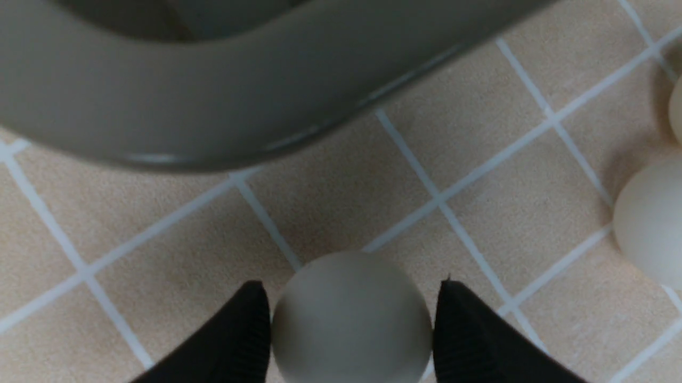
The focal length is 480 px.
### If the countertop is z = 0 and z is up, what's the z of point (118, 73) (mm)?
89

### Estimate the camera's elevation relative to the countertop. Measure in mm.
143

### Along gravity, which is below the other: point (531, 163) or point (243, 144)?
point (531, 163)

